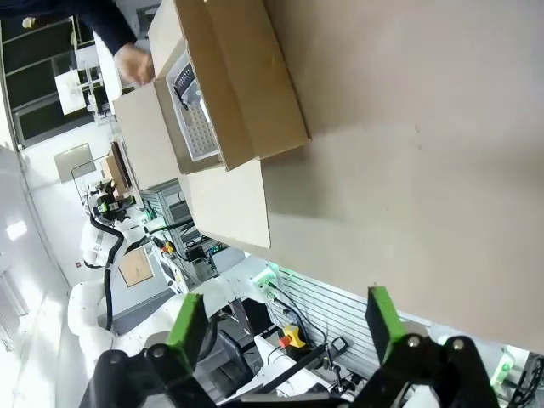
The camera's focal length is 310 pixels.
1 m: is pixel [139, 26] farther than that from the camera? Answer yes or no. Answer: Yes.
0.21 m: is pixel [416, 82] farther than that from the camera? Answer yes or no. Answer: Yes.
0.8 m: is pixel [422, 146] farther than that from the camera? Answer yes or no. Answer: No.
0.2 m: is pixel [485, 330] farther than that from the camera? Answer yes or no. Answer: Yes.
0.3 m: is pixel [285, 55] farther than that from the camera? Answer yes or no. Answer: Yes.
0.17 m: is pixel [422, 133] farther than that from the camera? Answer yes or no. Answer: Yes.
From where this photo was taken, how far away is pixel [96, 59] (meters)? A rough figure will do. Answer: 3.65 m.
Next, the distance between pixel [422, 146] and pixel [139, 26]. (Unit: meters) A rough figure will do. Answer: 2.78 m.
